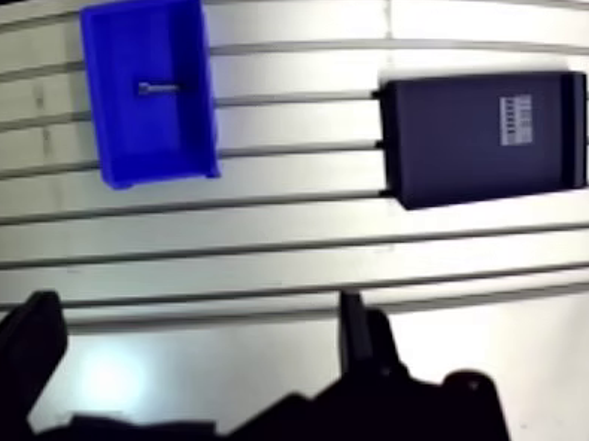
The depth at point (82, 124) is 52.9 centimetres.
The camera is separated from point (29, 122) by 53.0 centimetres.
In camera coordinates, point (583, 128) has a depth of 53.8 centimetres.
Point (151, 319) is farther from the camera than point (12, 64) by 9.4 centimetres.
The Euclidean distance from point (82, 124) to point (424, 66) measures 33.9 centimetres.
Measured from the camera, point (424, 66) is 53.8 centimetres away.
The depth at point (6, 102) is 51.5 centimetres.
From point (12, 64) to point (6, 102) it is 3.8 centimetres.
